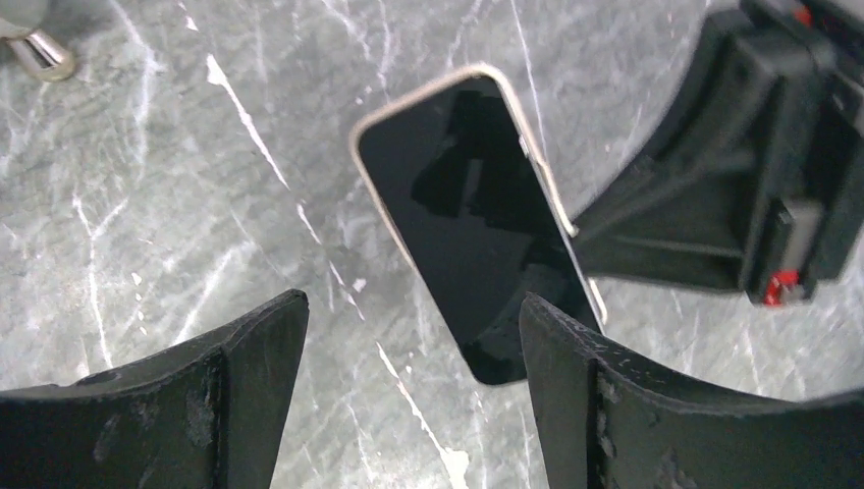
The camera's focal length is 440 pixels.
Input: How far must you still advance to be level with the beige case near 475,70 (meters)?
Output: 0.09
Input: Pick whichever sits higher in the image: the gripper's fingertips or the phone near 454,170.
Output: the phone near 454,170
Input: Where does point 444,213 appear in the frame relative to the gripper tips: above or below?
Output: above
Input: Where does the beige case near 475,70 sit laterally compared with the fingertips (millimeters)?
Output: 23 to the right
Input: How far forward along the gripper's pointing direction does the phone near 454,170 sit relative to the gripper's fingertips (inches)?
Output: 3
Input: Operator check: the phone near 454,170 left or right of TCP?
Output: right
